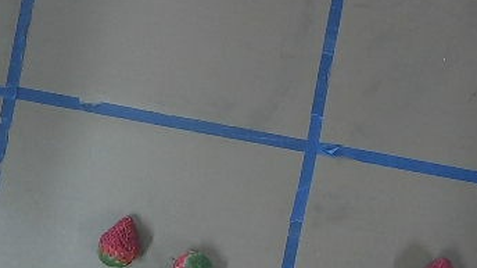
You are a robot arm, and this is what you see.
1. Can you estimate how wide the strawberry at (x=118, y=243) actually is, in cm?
~3.5 cm
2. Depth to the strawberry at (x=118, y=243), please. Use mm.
~500 mm
